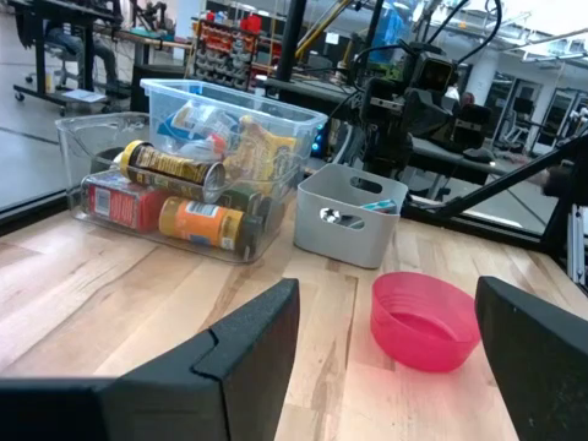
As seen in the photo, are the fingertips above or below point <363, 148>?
In the photo, the fingertips are below point <363, 148>.
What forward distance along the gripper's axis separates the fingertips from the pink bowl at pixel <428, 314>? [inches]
11.3in along the approach axis.
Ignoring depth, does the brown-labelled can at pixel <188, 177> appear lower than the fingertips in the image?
No.
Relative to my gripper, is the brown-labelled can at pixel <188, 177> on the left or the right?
It's left for the brown-labelled can at pixel <188, 177>.
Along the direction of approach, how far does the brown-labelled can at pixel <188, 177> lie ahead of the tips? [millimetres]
About 341mm along the axis.
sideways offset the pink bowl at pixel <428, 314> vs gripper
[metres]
Looks like 0.072m right.
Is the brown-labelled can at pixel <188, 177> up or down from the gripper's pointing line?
It's down.
